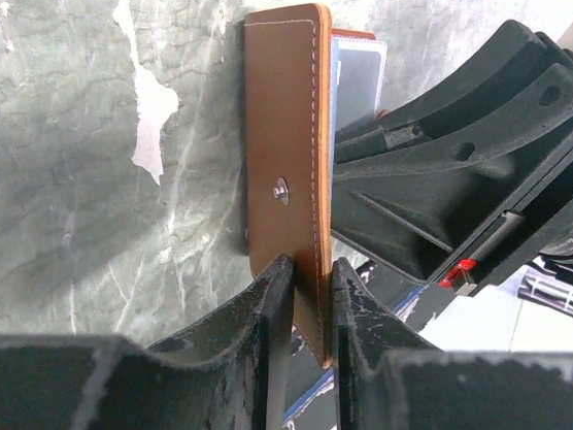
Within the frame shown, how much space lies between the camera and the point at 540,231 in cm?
15.9

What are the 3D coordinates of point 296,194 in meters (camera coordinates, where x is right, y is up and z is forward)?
(0.004, 0.007, 0.145)

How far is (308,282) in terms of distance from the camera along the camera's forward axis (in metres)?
0.14

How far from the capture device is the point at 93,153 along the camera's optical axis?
5.70 inches

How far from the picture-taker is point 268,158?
16.1 cm

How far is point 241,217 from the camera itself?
0.656ft

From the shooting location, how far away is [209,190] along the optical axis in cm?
18.2

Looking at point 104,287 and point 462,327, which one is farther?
point 462,327

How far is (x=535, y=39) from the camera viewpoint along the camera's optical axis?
158 millimetres

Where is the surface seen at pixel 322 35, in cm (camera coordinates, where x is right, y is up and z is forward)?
(1.0, 4.8, 11.9)

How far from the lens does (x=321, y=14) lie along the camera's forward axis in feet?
0.39

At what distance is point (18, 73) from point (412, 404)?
0.433ft

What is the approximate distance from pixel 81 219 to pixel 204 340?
87 mm

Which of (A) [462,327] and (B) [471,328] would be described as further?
(B) [471,328]

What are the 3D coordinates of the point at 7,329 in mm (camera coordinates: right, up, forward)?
(-84, -35, 143)

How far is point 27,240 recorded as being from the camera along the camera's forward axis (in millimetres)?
139

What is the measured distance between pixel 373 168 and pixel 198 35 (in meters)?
0.08

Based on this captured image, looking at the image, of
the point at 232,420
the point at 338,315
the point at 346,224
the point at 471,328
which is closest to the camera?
the point at 232,420

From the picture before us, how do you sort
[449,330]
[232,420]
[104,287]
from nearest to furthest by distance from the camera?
[232,420]
[104,287]
[449,330]

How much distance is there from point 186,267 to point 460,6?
248mm

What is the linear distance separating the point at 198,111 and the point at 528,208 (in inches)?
5.16

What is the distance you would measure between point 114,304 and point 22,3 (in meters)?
0.10

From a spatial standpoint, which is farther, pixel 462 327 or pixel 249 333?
pixel 462 327
